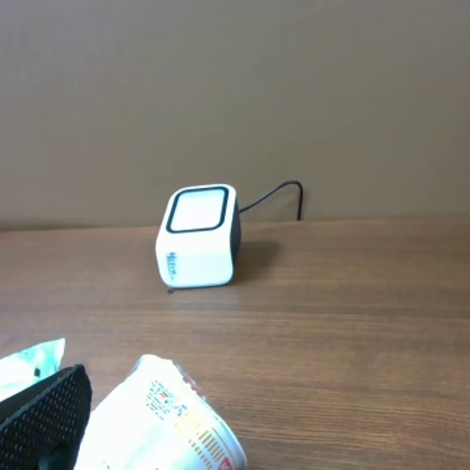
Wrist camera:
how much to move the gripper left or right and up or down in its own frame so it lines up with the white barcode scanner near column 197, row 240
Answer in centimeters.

11.2 left, 13.8 down

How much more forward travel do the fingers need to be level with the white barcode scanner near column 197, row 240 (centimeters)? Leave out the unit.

36.5

